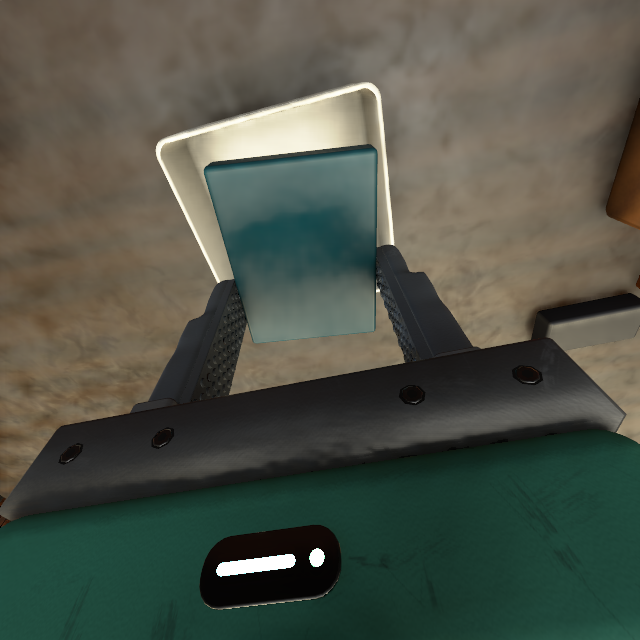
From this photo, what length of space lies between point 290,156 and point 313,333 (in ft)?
0.256

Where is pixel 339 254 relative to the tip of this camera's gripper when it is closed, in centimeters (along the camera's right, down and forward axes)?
(1.4, -0.9, -2.1)

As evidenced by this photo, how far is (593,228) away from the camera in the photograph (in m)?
0.299

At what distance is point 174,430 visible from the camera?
0.213 ft

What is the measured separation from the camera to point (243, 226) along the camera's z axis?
12.2cm

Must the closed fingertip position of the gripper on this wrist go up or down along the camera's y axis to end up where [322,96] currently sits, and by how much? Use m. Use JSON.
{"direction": "up", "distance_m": 0.109}

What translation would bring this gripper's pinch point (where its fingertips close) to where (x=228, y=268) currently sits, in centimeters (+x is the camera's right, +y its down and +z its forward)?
(-7.3, -2.6, 12.0)

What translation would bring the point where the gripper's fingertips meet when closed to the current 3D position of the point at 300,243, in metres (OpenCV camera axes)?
(-0.002, -0.012, -0.024)

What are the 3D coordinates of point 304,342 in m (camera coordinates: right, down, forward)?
(-0.018, 0.026, 0.367)

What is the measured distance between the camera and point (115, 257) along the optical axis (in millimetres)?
296

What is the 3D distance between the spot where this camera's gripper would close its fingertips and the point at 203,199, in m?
0.150

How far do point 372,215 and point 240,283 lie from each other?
2.44 inches

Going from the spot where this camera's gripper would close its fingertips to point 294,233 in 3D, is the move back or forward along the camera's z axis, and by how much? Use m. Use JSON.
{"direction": "back", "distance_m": 0.027}

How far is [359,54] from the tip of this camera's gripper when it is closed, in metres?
0.179

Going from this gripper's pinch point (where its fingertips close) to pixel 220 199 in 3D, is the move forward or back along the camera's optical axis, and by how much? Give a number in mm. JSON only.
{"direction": "back", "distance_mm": 35}

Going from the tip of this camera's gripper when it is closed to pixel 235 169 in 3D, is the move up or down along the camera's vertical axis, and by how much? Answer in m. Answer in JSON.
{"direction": "up", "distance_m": 0.034}

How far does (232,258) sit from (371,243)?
5.7 cm

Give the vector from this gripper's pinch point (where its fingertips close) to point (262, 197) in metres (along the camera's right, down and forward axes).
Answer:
(-0.015, -0.027, -0.035)

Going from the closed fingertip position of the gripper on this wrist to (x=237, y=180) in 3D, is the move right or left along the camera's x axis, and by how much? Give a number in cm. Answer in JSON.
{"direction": "left", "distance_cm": 2.4}

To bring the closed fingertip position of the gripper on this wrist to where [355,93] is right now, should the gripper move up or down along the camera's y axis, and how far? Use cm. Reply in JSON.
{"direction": "up", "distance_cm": 14.3}
